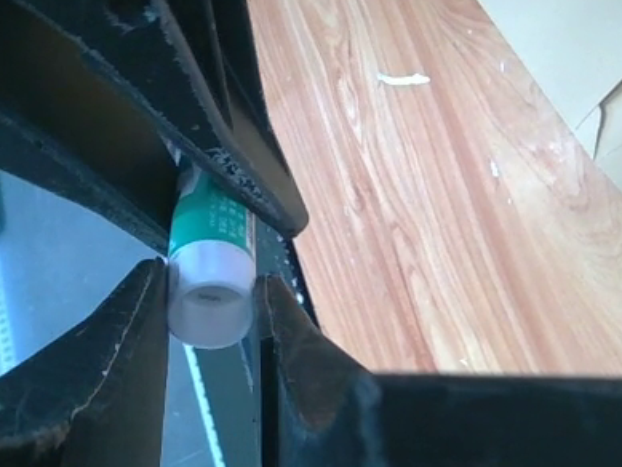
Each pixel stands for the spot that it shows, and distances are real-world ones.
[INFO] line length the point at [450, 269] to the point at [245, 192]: 20.4 centimetres.
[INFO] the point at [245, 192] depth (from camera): 15.3 centimetres.
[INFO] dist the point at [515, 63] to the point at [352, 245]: 12.8 centimetres.
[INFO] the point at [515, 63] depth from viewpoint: 31.1 centimetres.
